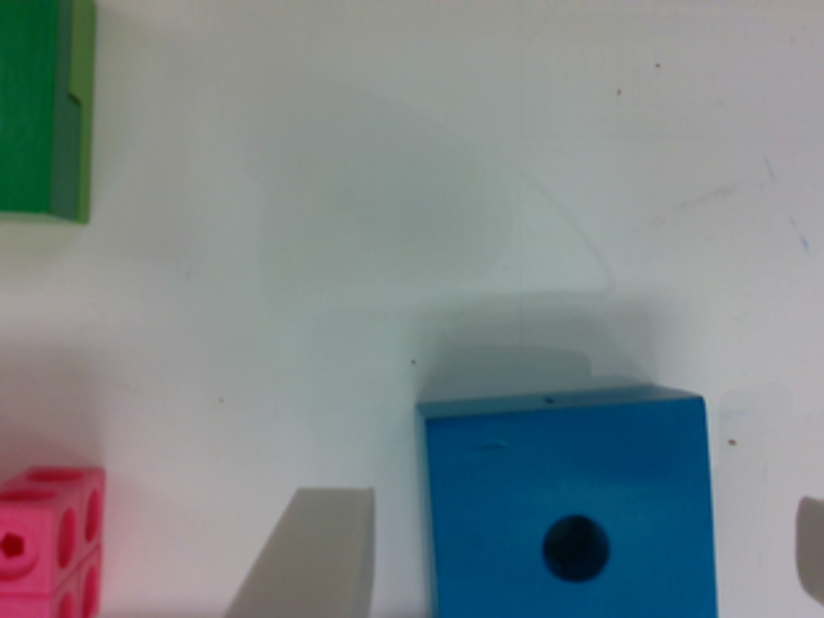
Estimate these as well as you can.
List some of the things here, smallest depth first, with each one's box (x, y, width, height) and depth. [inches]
pink plastic cube: [0, 479, 82, 116], 6.9 in
green block: [0, 0, 95, 224], 7.2 in
blue block with hole: [417, 386, 301, 232], 7.7 in
pink plastic cube: [77, 548, 26, 70], 8.1 in

